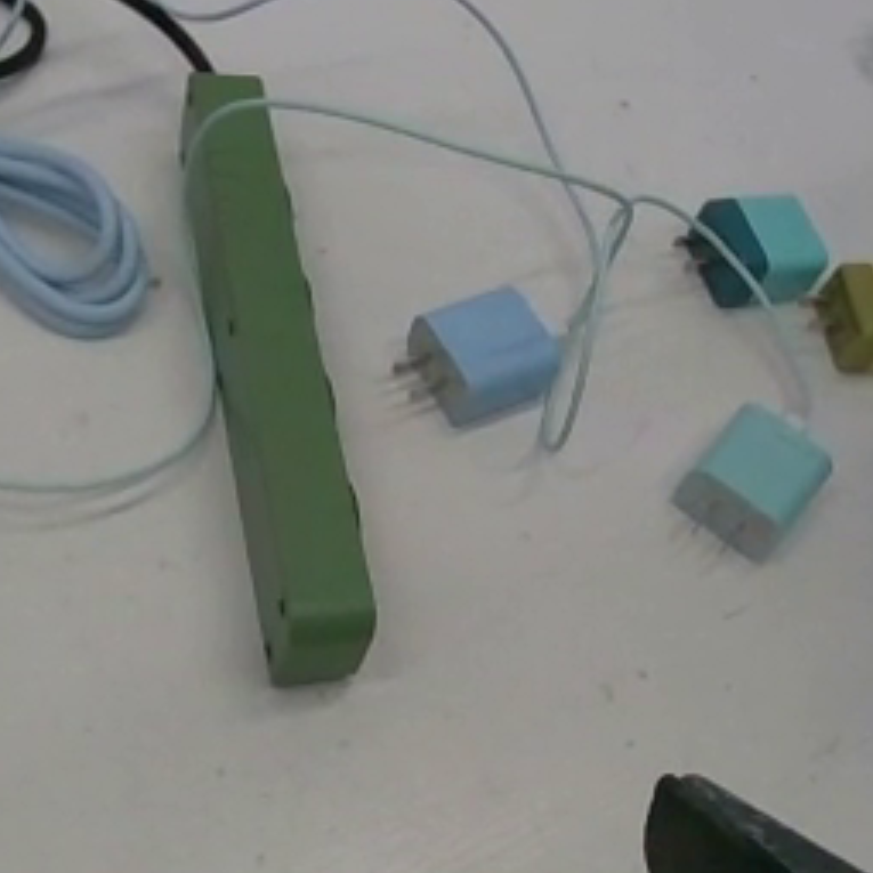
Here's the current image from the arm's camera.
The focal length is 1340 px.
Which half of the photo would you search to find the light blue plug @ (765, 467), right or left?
Right.
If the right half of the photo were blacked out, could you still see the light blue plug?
No.
